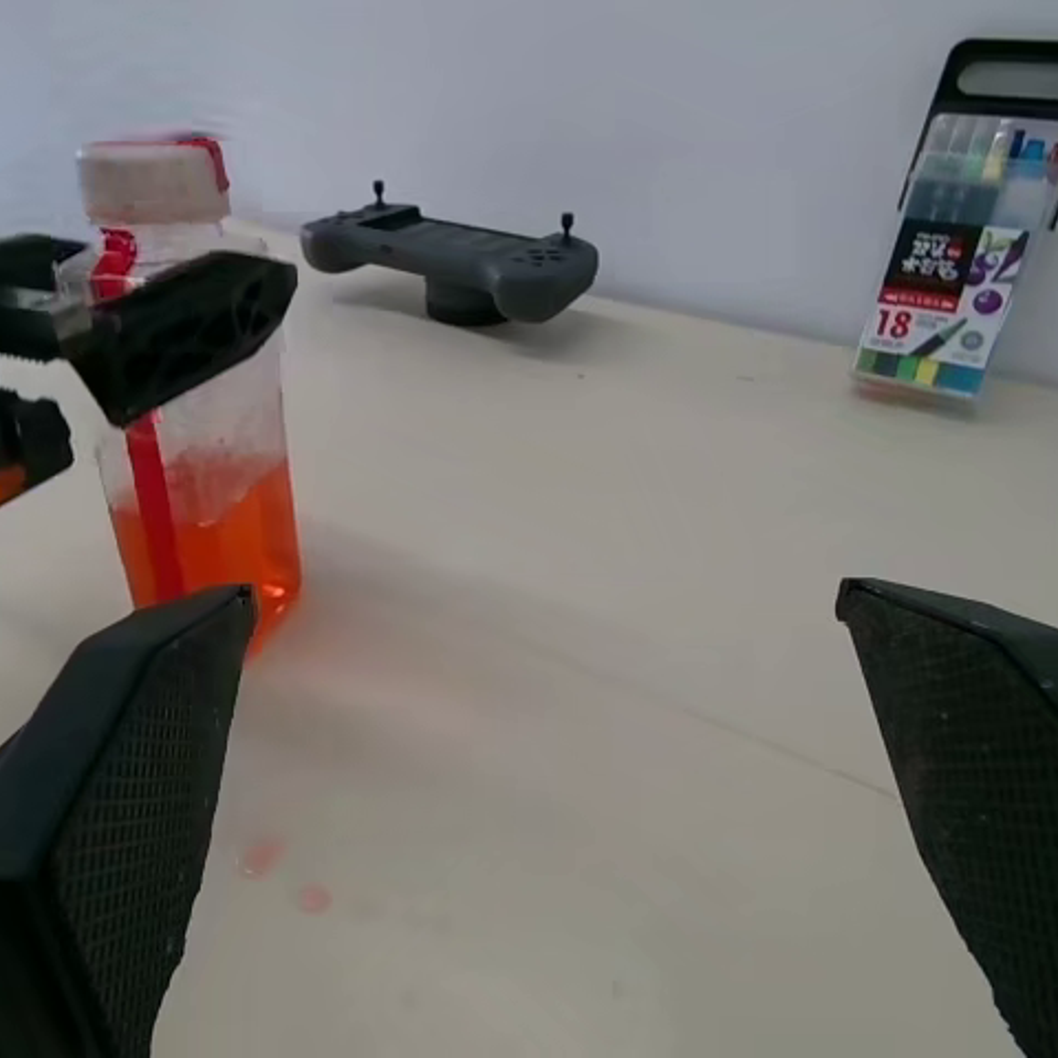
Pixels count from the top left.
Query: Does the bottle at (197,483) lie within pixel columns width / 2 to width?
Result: no
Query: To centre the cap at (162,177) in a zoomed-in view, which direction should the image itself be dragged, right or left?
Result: right
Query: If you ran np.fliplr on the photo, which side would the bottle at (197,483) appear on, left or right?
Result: right
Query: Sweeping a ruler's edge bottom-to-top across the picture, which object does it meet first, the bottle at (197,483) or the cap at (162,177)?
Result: the bottle
